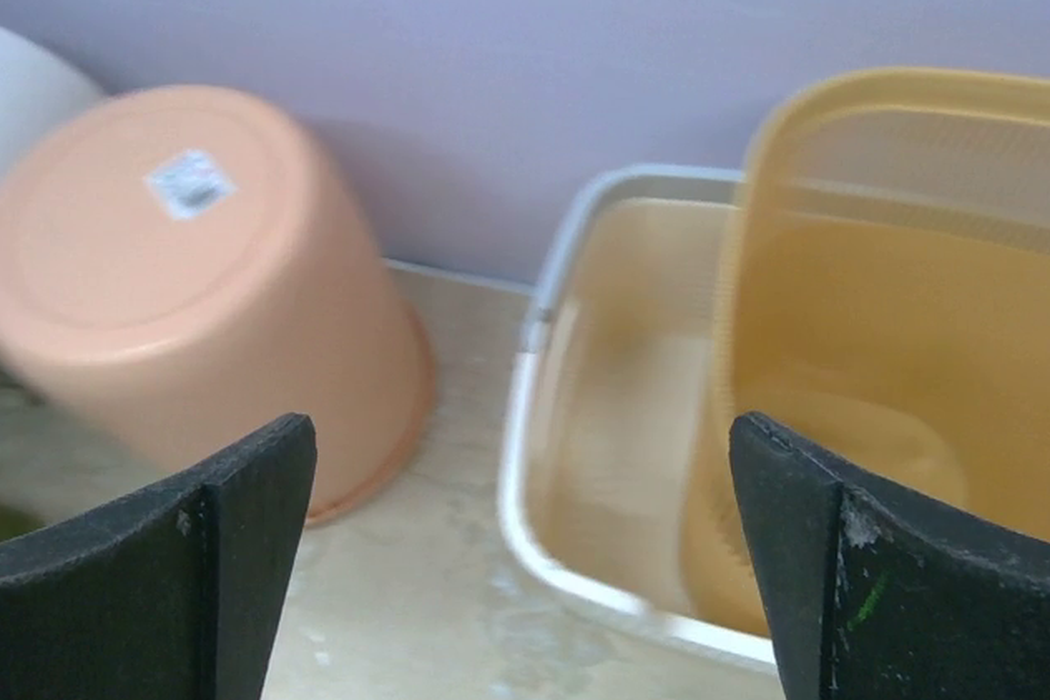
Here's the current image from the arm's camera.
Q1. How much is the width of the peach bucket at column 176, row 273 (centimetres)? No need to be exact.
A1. 20 centimetres

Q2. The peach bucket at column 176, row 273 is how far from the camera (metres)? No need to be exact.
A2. 0.36 metres

